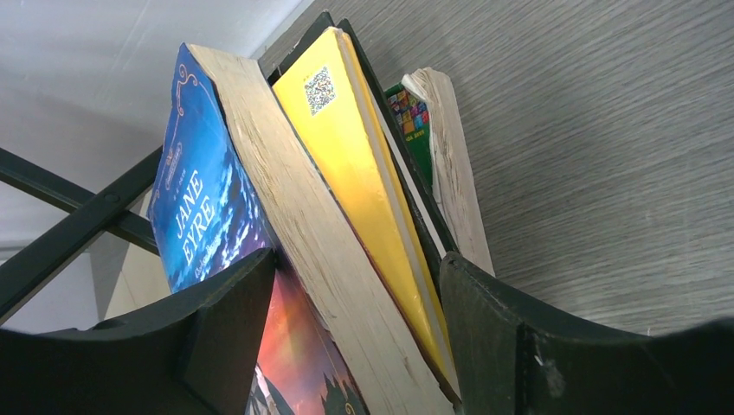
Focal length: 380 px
Prompt: Distance of the spot at 547,155 from the lens?
a) 5.1 in
b) 8.1 in
c) 12.8 in
Response: b) 8.1 in

Prompt: In this photo, does the spot at 124,223 lie less than 20 in from the point the shot was taken from?
a) Yes
b) No
Response: a) Yes

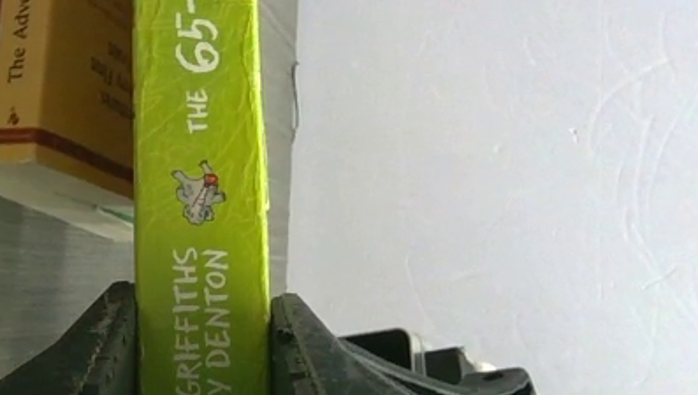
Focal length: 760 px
Prompt: Distance of the spot at 667,9 from the lens?
a) 24.1 in
b) 52.4 in
Response: a) 24.1 in

Prompt: In this photo, does the spot at 301,92 lie less than 40 in from the point the shot was taken from?
a) No
b) Yes
Response: b) Yes

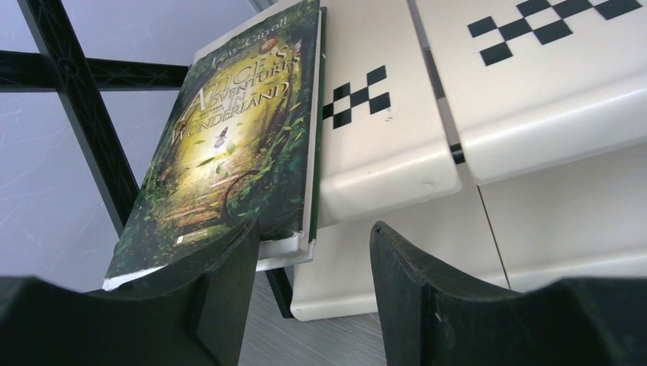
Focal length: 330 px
Prompt: Distance of the spot at 590,50 from the lens?
a) 5.4 in
b) 21.4 in
c) 13.5 in
d) 8.6 in
Response: a) 5.4 in

Prompt: In this photo, does the spot at 17,48 lie less than 20 in from the point the shot was taken from?
a) No
b) Yes
Response: b) Yes

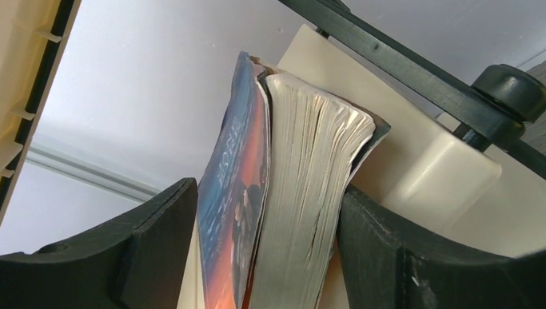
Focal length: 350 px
Prompt: Distance of the spot at 333,188 from the lens?
a) 4.8 in
b) 8.2 in
Response: a) 4.8 in

Prompt: In this photo, does the spot at 512,53 lie less than 30 in from the point the shot was taken from?
a) Yes
b) No
Response: a) Yes

